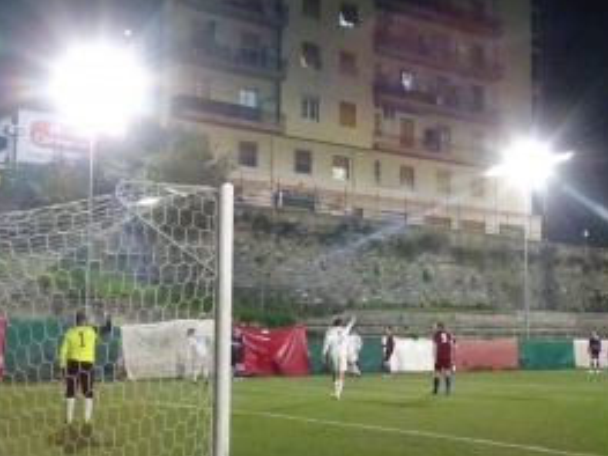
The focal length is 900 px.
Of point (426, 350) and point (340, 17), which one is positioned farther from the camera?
point (340, 17)

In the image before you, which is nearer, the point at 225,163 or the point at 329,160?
the point at 225,163

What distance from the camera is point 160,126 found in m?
42.0

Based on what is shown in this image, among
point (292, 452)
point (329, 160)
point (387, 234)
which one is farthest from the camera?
point (329, 160)

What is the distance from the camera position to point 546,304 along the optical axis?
4532 cm

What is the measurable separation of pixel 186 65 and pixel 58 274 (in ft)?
85.8

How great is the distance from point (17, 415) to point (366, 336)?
17558mm

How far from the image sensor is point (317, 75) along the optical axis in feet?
175

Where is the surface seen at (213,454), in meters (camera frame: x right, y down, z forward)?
(-0.71, 1.83, 7.43)

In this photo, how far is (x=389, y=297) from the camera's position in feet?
133

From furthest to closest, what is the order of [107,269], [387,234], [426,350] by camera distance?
[387,234] > [426,350] > [107,269]

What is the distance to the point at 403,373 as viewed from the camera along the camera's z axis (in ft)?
98.3

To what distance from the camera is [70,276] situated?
24506 mm

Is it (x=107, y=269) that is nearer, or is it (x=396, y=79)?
(x=107, y=269)

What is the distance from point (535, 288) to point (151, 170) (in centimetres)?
2038

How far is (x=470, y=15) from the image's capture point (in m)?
59.3

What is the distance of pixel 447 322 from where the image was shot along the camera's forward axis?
37262 millimetres

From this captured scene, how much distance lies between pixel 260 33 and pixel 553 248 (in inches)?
802

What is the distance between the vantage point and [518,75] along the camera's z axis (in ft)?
205

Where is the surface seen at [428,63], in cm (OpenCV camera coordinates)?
(821, -1077, 5832)

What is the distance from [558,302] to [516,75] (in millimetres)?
22418

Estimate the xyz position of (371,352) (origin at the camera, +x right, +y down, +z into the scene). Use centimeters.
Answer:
(232, 426, 3062)

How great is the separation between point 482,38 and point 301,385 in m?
41.8
